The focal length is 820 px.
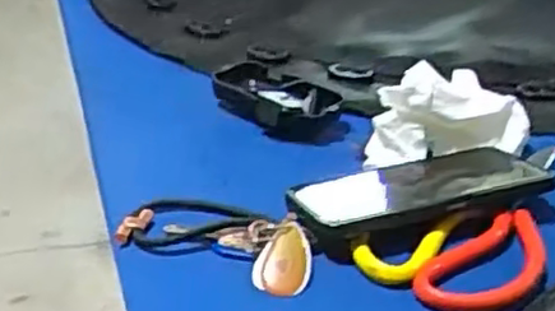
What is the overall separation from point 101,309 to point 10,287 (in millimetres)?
198

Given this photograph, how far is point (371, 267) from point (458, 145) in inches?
6.23

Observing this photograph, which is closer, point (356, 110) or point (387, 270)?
point (387, 270)

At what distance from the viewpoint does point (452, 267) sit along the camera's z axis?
493 mm

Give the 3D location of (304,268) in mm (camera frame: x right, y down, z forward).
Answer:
(16, 66, 484)

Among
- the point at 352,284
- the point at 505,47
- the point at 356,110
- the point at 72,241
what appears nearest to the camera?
the point at 352,284

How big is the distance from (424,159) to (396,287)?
14.6cm

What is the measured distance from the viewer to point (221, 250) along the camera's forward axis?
501 millimetres

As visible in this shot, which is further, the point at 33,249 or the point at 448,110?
the point at 33,249

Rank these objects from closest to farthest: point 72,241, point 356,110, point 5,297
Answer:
point 356,110
point 5,297
point 72,241

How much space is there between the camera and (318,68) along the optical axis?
73.9 centimetres

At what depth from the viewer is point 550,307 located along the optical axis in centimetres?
46.4

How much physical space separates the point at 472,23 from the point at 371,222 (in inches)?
17.18

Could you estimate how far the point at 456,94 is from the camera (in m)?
0.611

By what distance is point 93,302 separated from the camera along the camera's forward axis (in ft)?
5.080

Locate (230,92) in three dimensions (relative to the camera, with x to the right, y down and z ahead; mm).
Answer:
(-38, -51, 657)

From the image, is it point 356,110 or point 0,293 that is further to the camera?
point 0,293

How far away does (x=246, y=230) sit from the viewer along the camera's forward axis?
1.654 feet

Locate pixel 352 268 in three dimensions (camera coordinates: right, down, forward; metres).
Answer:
(0.044, 0.066, 0.481)

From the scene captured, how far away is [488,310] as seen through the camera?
45.9 centimetres

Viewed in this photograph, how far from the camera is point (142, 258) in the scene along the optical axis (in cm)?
49.7

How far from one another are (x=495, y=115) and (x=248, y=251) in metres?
0.223

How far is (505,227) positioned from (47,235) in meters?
1.388
